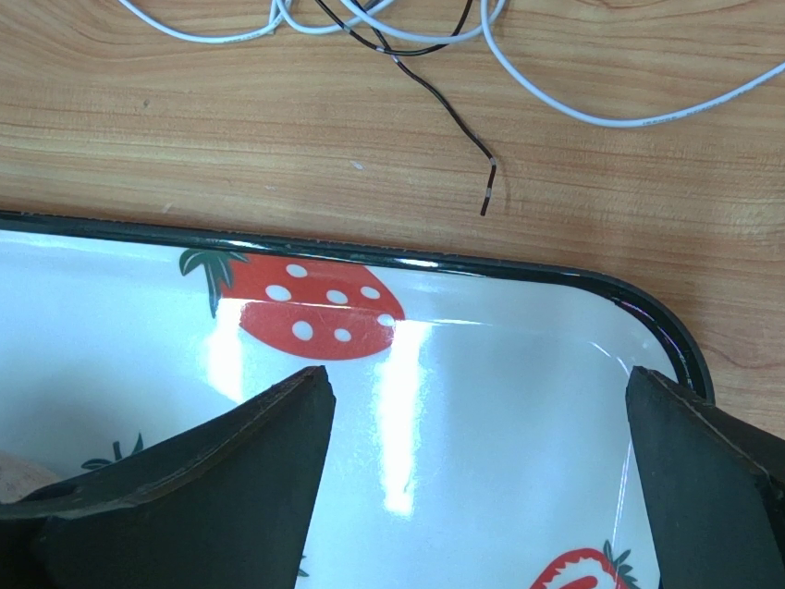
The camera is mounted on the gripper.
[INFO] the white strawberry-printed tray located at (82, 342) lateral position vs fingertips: 150 millimeters to the left
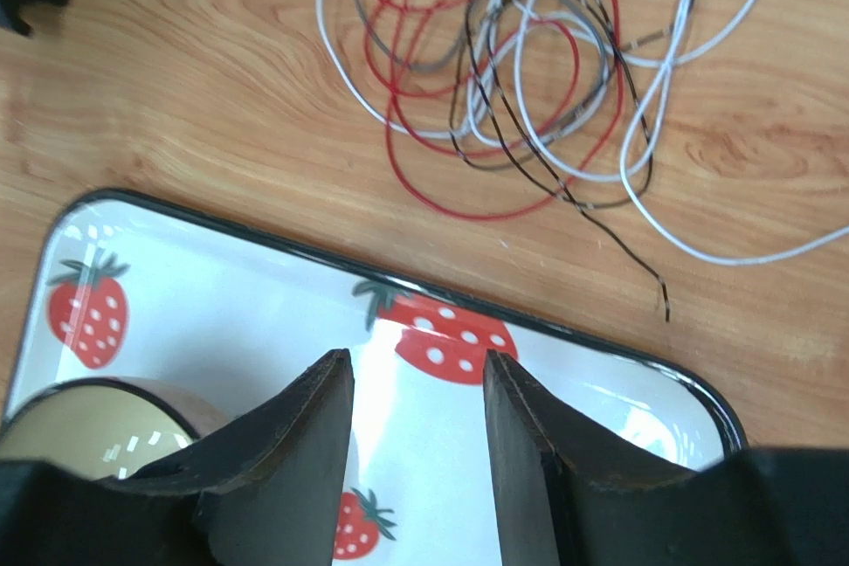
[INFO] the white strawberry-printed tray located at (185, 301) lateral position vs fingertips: 121 millimeters to the left
